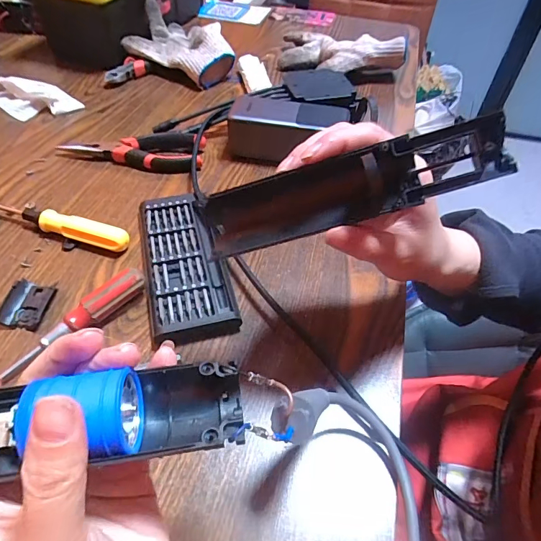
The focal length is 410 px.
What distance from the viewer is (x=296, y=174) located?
0.215 metres

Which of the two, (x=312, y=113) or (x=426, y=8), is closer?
(x=312, y=113)

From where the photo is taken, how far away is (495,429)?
0.406 metres

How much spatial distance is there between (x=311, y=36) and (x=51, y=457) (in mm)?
651

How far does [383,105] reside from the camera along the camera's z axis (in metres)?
0.549

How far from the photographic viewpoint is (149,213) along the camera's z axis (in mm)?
380

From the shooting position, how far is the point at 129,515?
0.536 ft

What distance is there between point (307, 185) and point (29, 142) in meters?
0.400

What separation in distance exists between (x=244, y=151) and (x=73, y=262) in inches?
8.51

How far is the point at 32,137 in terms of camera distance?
473 mm

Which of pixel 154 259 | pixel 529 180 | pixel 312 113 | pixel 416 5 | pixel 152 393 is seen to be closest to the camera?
pixel 152 393

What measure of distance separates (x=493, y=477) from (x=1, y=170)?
59.1 cm

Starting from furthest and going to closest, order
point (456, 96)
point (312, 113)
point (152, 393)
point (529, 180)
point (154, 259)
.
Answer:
1. point (529, 180)
2. point (456, 96)
3. point (312, 113)
4. point (154, 259)
5. point (152, 393)

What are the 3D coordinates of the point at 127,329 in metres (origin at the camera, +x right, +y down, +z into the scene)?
(-0.110, 0.046, 0.313)

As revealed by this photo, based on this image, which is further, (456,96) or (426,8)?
(456,96)

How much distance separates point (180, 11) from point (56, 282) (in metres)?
0.596

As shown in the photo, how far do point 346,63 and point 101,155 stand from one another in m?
0.343

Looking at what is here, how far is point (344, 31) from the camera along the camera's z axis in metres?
0.729

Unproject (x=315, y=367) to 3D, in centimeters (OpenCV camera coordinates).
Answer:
(3.4, 7.3, 30.7)

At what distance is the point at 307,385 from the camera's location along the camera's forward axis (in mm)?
298

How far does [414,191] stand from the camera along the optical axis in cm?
20.2

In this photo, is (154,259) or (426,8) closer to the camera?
(154,259)

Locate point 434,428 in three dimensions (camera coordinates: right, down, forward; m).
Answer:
(0.185, 0.177, 0.458)
